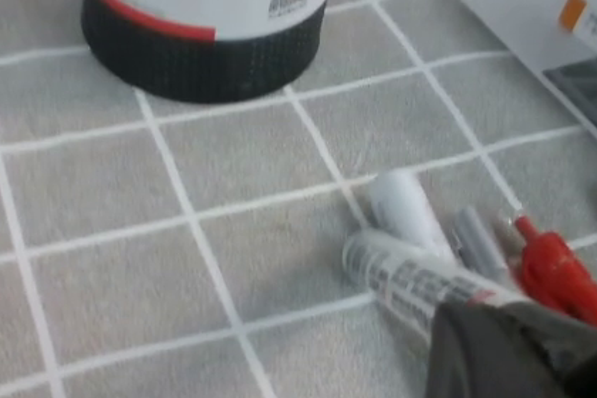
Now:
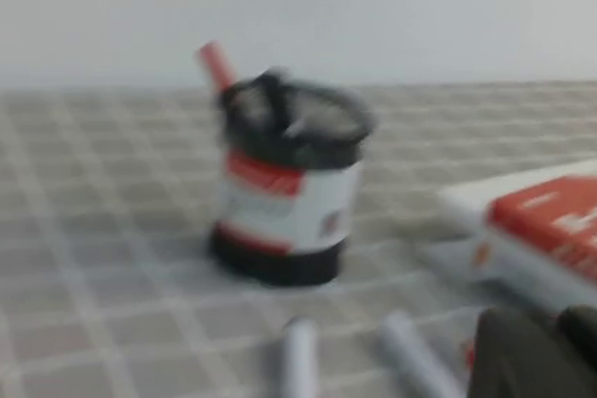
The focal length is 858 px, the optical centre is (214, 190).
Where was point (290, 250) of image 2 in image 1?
[216, 39]
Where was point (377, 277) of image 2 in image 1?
[382, 67]
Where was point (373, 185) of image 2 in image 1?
out of view
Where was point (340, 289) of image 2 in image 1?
[313, 97]
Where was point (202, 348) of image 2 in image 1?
[34, 254]
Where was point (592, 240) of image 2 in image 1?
out of view
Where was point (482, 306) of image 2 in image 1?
[567, 123]
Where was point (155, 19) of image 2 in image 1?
out of view
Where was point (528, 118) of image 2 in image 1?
out of view
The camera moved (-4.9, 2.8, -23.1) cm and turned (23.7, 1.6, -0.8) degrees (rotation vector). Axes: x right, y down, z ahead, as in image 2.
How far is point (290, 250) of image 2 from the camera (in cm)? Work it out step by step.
In image 1: (216, 39)
Lens distortion: small
Corrected for the turn = (216, 39) rotated by (-23.7, -1.6, 0.8) degrees = (191, 399)
Disparity in y = 399 − 250 = 149 px
Pixels from centre = 399 − 190 = 209 px
Depth = (focal length × move down − pixels from centre × move ahead) ÷ disparity = (858 × 2.8 − 209 × (-23.1)) ÷ 149 = (2402.4 − (-4827.9)) ÷ 149 = 7230.3 ÷ 149 = 48.5 cm
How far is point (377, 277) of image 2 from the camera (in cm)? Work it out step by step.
In image 1: (382, 67)
Lens distortion: small
Corrected for the turn = (382, 67) rotated by (-23.7, -1.6, 0.8) degrees = (360, 431)
Disparity in y = 431 − 277 = 154 px
Pixels from centre = 431 − 190 = 241 px
Depth = (focal length × move down − pixels from centre × move ahead) ÷ disparity = (858 × 2.8 − 241 × (-23.1)) ÷ 154 = (2402.4 − (-5567.1)) ÷ 154 = 7969.5 ÷ 154 = 51.8 cm
